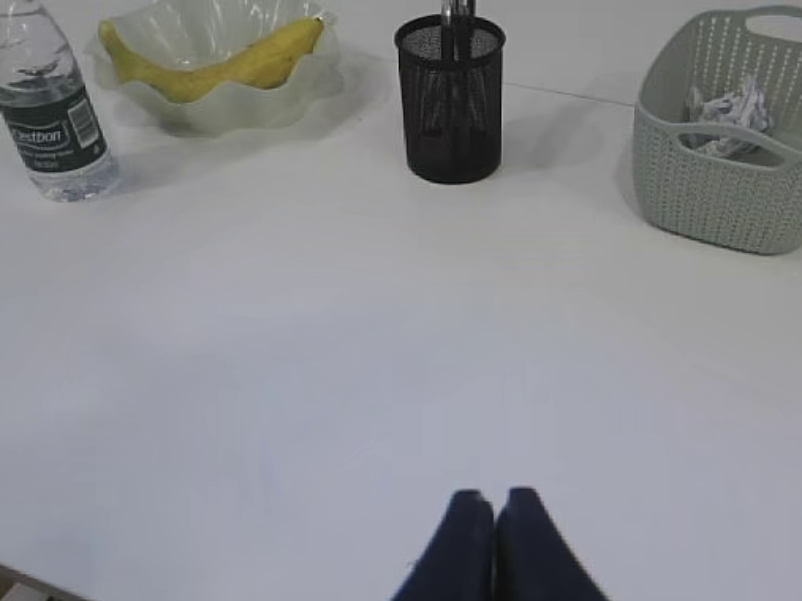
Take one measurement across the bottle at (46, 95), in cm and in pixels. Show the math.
Physical size ≈ 6.1 cm
Opposite edges: (2, 115), (83, 80)
Size in pixels = √((83 - 2)² + (115 - 80)²) = 88 px
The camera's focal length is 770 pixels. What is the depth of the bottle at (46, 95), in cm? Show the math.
Distance = focal length × physical size / size in pixels = 770 × 6.1 / 88 = 53.4 cm
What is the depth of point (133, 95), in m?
0.647
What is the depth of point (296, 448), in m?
0.434
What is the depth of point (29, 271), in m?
0.545
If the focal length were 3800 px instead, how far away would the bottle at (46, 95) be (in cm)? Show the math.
Distance = focal length × physical size / size in pixels = 3800 × 6.1 / 88 = 263.4 cm
